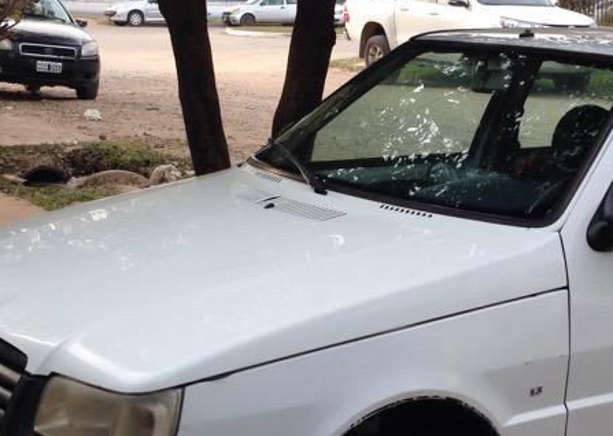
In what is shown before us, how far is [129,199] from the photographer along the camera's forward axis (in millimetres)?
4576

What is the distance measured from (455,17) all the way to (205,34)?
14.2 m

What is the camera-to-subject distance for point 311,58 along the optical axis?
6.37m

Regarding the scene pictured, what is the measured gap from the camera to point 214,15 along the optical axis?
155ft

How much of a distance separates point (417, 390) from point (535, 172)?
980 mm

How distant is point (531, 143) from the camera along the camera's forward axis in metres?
4.16

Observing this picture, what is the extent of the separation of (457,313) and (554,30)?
1.62m

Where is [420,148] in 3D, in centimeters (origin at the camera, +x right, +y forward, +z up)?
(39, 443, 24)

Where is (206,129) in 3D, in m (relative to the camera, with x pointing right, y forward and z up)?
(-0.49, 6.42, 0.43)

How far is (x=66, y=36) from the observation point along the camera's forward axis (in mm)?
18087

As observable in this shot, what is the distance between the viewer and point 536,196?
3.85 metres

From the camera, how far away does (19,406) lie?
3260 millimetres

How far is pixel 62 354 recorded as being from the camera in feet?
10.5

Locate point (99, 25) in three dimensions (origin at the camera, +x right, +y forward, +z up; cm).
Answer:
(-680, 4332, 635)

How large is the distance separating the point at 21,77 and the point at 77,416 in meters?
15.3

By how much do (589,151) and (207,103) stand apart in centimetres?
292

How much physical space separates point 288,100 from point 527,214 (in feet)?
9.32

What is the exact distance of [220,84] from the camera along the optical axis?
21.6m
